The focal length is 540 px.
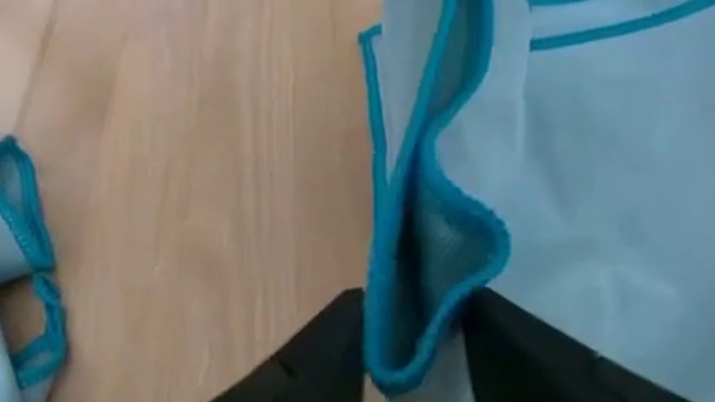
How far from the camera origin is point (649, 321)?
0.163 meters

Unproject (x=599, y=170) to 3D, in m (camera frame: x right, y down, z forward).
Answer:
(0.087, -0.011, 0.193)

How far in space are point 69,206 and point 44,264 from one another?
0.032 metres

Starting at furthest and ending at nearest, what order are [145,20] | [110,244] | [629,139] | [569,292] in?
[145,20] → [110,244] → [629,139] → [569,292]

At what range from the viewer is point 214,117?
0.244 m

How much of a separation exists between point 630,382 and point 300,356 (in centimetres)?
4.2

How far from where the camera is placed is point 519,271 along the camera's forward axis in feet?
0.588

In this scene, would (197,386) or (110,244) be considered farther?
(110,244)

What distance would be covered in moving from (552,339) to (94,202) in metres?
0.212

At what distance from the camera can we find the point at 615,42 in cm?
22.0

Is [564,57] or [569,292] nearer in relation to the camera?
[569,292]

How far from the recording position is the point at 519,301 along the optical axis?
174 millimetres

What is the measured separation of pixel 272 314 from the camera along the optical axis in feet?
0.623

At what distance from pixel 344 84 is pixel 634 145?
119 millimetres

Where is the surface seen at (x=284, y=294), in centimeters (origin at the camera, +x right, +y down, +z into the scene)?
(-2.6, 3.4, 19.3)

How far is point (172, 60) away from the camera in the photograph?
0.270 meters

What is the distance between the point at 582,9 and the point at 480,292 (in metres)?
0.181

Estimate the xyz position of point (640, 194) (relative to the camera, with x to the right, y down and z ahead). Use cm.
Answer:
(9.8, -0.2, 18.5)

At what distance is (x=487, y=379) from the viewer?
0.090m

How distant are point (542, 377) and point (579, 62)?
7.15 inches

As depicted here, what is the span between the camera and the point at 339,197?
209 mm

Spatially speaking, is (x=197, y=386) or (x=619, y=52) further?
(x=619, y=52)

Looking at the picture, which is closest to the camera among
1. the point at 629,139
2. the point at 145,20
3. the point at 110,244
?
the point at 629,139
